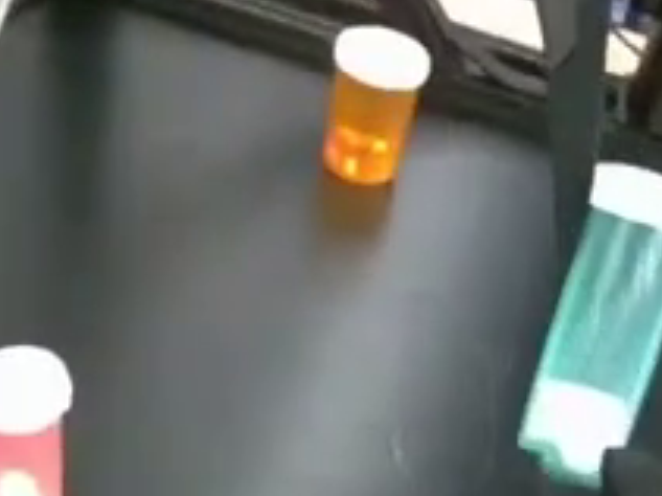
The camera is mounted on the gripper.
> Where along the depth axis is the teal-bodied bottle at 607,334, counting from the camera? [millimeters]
193 mm, roughly.
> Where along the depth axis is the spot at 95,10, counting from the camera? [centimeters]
About 62.6 cm.
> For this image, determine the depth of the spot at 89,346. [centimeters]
Looks like 41.7 cm.
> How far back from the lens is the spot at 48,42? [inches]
I'd say 23.2 in.
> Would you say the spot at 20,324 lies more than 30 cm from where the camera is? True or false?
True
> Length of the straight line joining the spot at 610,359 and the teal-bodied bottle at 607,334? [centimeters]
I get 0.5 cm.
